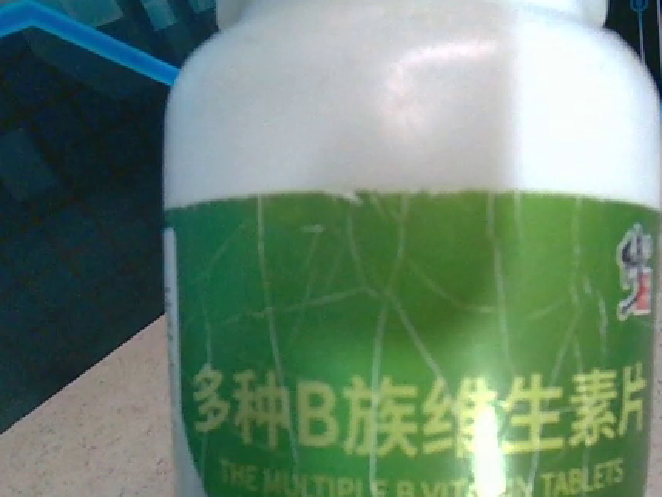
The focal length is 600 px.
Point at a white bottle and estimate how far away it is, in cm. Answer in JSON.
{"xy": [409, 275], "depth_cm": 4.4}
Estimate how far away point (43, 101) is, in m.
0.463
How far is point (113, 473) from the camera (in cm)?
39.0
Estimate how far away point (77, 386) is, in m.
0.502
